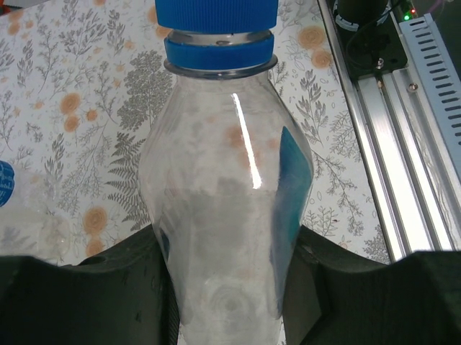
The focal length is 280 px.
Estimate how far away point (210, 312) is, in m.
0.098
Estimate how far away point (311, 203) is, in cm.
34.2
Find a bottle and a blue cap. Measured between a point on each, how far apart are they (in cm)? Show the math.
Bottle: pixel (226, 161), depth ≈ 7.5 cm
Blue cap: pixel (197, 16), depth ≈ 6.6 cm
Difference across the image ≈ 3.4 cm
Depth difference = 7.5 - 6.6 = 0.9 cm
Total distance = √(difference across the image² + depth difference²) = √(3.4² + 0.9²) = 3.5 cm
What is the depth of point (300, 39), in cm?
40.8
